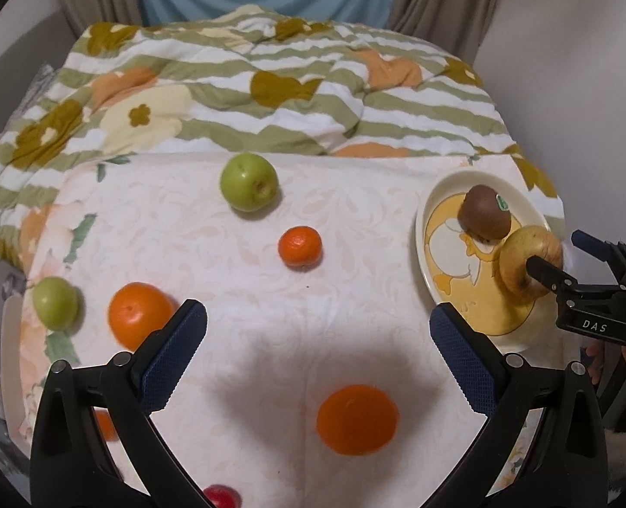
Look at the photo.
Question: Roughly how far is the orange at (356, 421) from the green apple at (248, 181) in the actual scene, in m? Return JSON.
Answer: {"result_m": 0.20}

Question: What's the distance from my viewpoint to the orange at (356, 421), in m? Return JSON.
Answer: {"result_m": 0.15}

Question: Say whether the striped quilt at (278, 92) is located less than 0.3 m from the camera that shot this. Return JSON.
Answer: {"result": false}

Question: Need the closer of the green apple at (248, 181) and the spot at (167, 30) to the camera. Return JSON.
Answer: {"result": "green apple at (248, 181)"}

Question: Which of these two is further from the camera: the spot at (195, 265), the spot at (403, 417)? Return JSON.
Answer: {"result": "spot at (195, 265)"}

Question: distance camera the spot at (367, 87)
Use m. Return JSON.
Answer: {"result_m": 0.60}

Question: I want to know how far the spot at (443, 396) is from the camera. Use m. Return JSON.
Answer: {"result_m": 0.19}

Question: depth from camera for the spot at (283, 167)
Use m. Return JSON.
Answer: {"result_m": 0.27}

